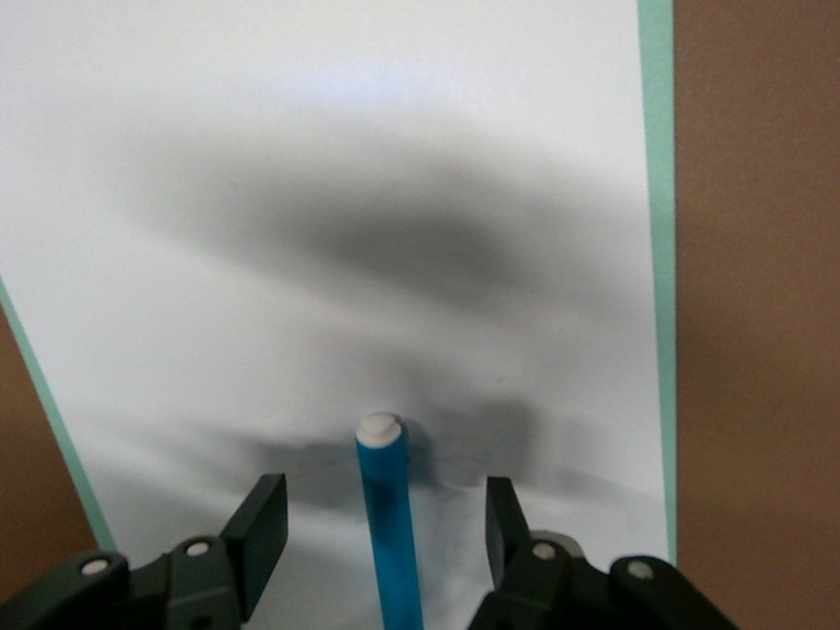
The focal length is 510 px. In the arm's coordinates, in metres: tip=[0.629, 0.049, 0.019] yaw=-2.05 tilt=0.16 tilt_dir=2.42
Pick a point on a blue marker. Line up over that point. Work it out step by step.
Blue marker: pixel (381, 436)
Going straight down, the gripper lands at: (391, 490)
Gap right in the image ~ -0.003 m
Gap up in the image ~ 0.019 m
Image right, in the arm's axes = (cos(yaw), sin(yaw)) = (cos(-2.05), sin(-2.05)) = (-0.461, -0.887)
Image up, in the arm's axes = (-sin(yaw), cos(yaw)) = (0.887, -0.461)
Move = gap right * image right + gap up * image up = -0.003 * (-0.461, -0.887) + 0.019 * (0.887, -0.461) = (0.018, -0.006) m
Goal = tip + move = (0.629, 0.049) + (0.018, -0.006) = (0.647, 0.043) m
Distance to move = sqrt(0.018**2 + (-0.006)**2) = 0.019 m
Already lined up (within 0.02 m)? 0.019 < 0.02, so yes
